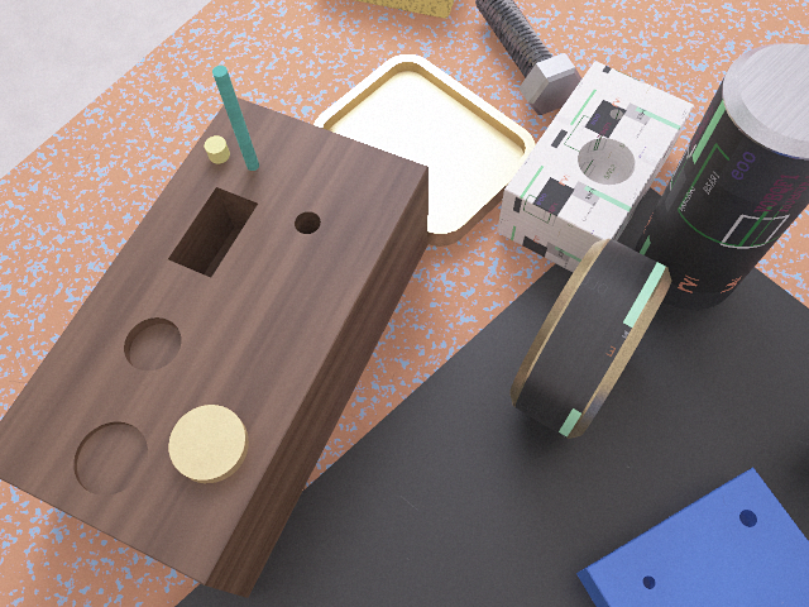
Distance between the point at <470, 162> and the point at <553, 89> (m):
0.062
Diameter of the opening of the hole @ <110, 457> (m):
0.028
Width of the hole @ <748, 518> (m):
0.007
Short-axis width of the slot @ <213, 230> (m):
0.022
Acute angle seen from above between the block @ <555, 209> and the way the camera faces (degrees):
36
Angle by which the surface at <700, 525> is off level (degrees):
0
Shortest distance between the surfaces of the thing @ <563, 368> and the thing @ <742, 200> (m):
0.015
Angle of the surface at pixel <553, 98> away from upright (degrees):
0
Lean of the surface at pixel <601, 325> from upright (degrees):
72
